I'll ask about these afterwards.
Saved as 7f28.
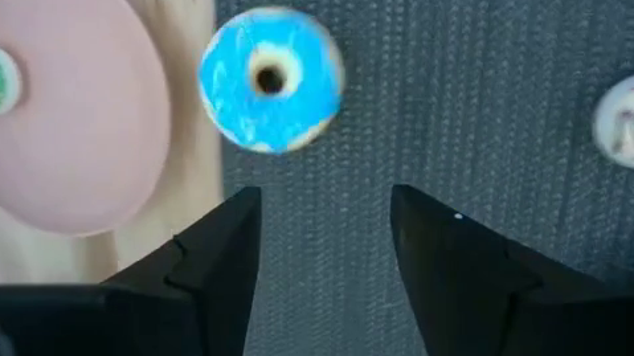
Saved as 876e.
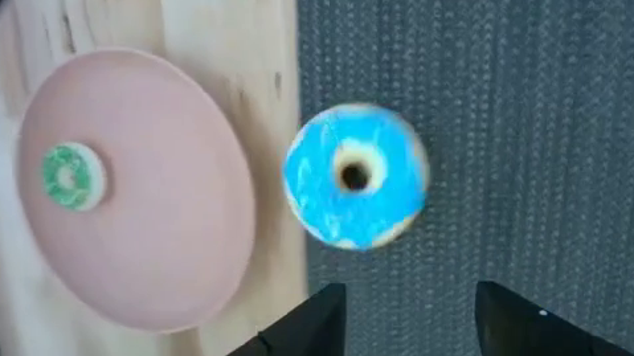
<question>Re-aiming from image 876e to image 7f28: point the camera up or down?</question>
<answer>down</answer>
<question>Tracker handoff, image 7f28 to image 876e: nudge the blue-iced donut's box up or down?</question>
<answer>down</answer>
